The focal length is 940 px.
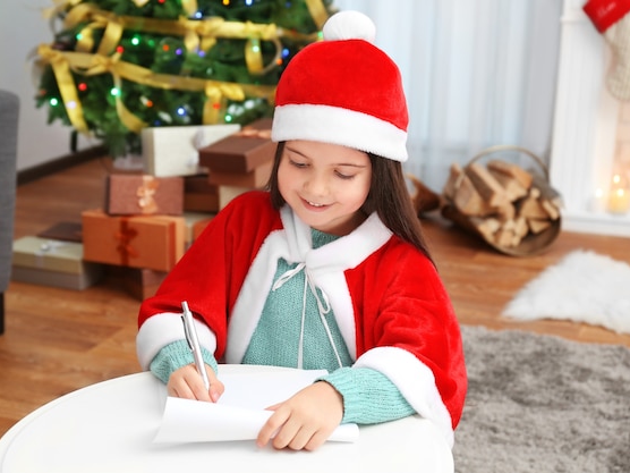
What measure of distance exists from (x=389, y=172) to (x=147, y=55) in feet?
6.37

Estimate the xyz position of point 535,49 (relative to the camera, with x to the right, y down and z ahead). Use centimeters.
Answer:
(90, -76, 384)

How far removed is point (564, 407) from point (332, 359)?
3.29ft

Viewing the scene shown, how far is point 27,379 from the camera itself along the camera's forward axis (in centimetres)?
236

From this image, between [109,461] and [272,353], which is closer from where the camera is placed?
[109,461]

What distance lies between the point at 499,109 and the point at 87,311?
202cm

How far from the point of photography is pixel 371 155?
133 cm

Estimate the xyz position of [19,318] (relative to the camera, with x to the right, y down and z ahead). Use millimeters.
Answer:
(-861, 238, 2753)

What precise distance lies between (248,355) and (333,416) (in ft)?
1.17

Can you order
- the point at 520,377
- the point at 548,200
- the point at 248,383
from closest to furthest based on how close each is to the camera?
the point at 248,383, the point at 520,377, the point at 548,200

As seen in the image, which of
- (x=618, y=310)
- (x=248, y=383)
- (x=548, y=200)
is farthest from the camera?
(x=548, y=200)

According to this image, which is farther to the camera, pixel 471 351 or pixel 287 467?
pixel 471 351

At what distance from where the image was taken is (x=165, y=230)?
281cm

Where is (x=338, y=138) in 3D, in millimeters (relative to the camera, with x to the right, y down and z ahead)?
(31, -130, 1254)

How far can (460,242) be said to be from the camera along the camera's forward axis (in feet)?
11.5

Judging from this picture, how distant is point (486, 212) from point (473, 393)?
1.26 metres

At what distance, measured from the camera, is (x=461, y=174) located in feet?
11.6

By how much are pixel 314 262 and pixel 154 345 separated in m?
0.26

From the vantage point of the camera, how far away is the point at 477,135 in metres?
4.00

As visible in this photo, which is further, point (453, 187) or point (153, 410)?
point (453, 187)

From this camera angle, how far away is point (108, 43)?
3.03 meters

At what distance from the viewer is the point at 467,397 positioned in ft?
7.39

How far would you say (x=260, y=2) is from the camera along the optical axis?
10.0 ft
